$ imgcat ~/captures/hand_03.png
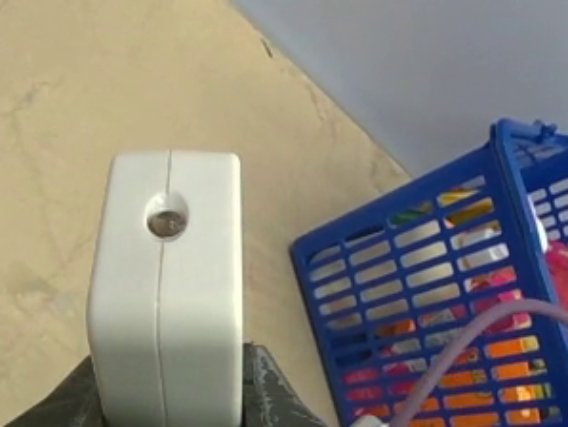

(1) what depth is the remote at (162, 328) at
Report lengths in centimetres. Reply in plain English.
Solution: The remote at (162, 328) is at a depth of 9.1 cm.
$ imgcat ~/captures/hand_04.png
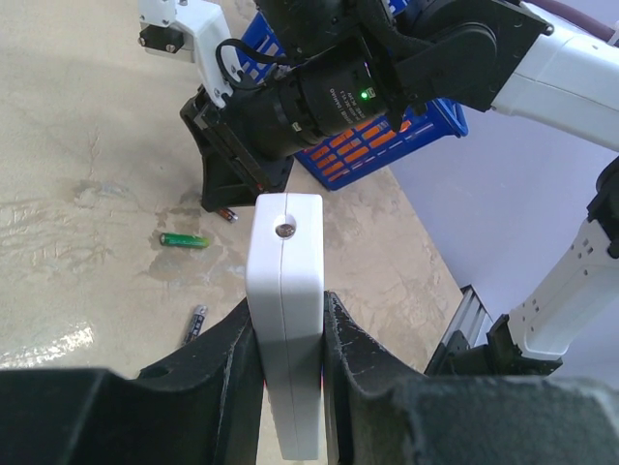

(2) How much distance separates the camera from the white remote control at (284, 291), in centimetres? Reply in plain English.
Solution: The white remote control at (284, 291) sits 9.2 cm from the camera.
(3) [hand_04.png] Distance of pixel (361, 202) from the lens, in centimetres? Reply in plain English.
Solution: The camera is separated from pixel (361, 202) by 63.8 cm.
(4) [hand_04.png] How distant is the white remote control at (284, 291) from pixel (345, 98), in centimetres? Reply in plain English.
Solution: The distance of pixel (345, 98) from the white remote control at (284, 291) is about 19.1 cm.
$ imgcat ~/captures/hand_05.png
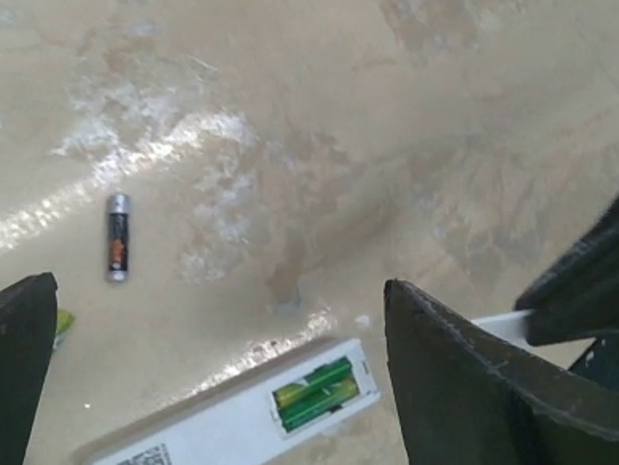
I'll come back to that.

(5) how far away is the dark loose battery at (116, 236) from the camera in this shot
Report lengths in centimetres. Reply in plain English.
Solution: Relative to the camera, the dark loose battery at (116, 236) sits at a depth of 29.2 cm.
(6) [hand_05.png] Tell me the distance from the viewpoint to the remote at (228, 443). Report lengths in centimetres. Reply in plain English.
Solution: The range from the camera to the remote at (228, 443) is 28.9 cm.
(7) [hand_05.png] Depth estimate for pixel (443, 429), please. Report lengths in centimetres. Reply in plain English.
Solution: Pixel (443, 429) is at a depth of 10.8 cm.
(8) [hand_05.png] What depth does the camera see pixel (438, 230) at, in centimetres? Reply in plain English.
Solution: Along the camera's viewing axis, pixel (438, 230) is 39.3 cm out.
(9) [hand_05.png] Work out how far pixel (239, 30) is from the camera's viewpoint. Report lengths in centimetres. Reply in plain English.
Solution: Seen from the camera, pixel (239, 30) lies at a depth of 35.0 cm.
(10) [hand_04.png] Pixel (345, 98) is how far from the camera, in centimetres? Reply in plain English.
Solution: The image puts pixel (345, 98) at a depth of 25.0 cm.
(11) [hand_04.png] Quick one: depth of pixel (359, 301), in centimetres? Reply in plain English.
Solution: Relative to the camera, pixel (359, 301) sits at a depth of 49.9 cm.
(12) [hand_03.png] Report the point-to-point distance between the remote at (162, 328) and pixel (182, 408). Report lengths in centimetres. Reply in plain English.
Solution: distance from the remote at (162, 328) to pixel (182, 408) is roughly 1.6 cm
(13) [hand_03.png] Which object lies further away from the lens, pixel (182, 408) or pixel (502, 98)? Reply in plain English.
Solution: In terms of distance to the camera, between pixel (182, 408) and pixel (502, 98) the larger belongs to pixel (502, 98).
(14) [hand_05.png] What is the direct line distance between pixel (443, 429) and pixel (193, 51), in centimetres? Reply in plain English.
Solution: The vector from pixel (443, 429) to pixel (193, 51) has a length of 27.6 cm.
